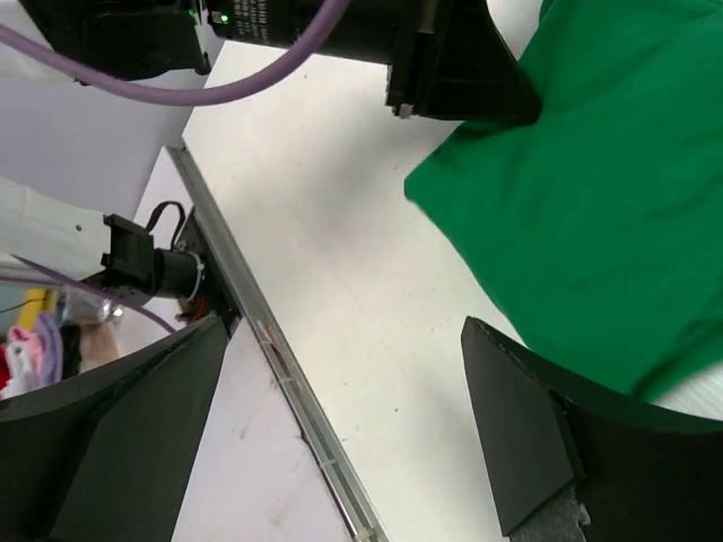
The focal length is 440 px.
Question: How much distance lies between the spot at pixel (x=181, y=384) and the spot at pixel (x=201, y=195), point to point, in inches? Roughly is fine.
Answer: 23 inches

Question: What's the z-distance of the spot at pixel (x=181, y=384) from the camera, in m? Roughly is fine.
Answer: 0.11 meters

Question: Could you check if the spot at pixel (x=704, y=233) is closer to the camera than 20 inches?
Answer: yes

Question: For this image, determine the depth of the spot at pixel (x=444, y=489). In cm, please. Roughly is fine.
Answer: 30 centimeters

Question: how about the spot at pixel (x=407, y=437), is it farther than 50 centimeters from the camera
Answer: no

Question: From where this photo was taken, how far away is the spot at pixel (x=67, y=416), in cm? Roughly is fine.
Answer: 7 centimeters

